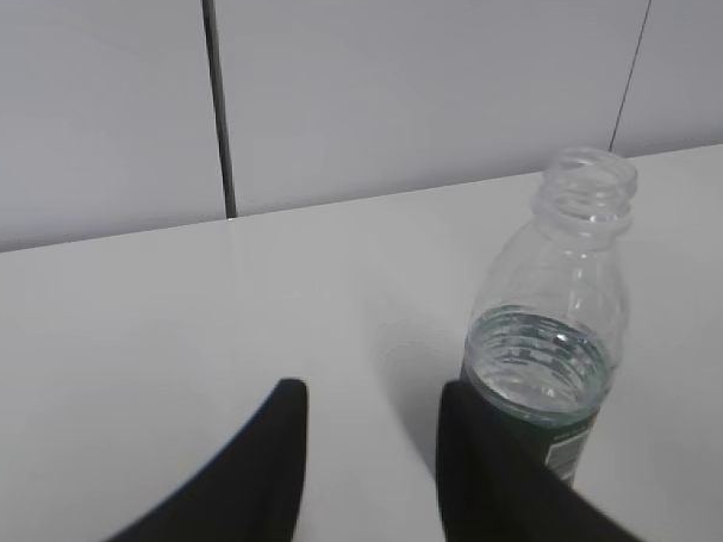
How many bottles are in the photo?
One bottle
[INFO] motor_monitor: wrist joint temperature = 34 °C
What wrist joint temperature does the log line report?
The log line reports a wrist joint temperature of 34 °C.
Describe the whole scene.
A clear, open-topped bottle with a green label stands on a plain white surface, on the right side of the view. Two dark gripper fingers reach in from the bottom, with the right one partly in front of the bottle. Behind the surface are pale panels with a dark vertical gap between them.
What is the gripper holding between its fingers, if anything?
Nothing
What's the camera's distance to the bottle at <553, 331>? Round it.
approx. 0.22 m
